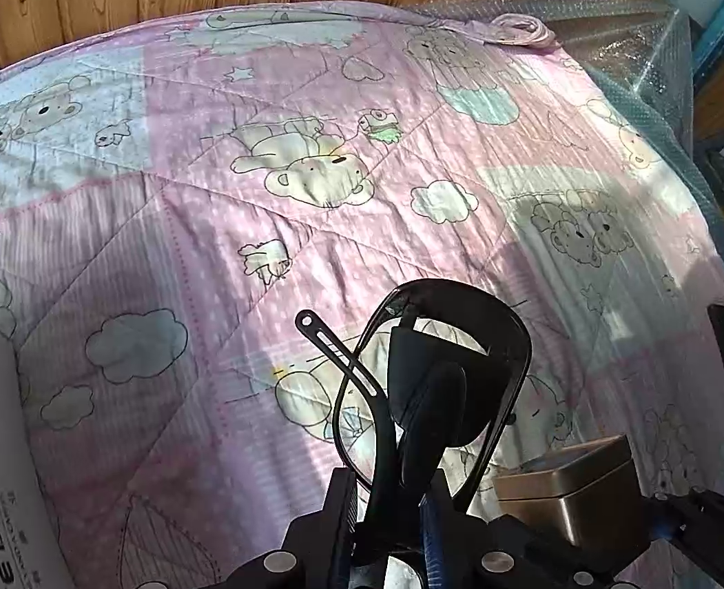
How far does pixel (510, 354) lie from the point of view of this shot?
Estimated at 138 mm.
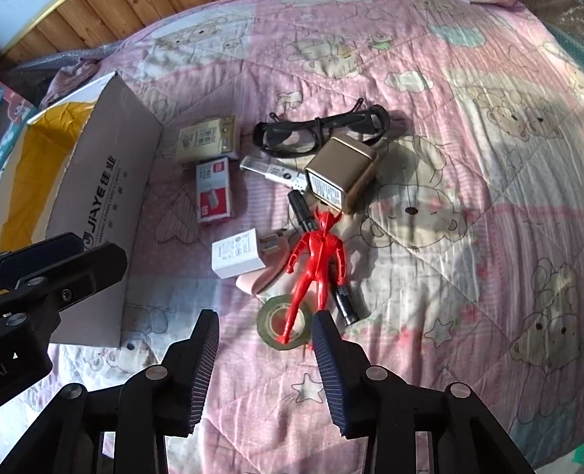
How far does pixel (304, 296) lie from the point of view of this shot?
Estimated at 253 mm.
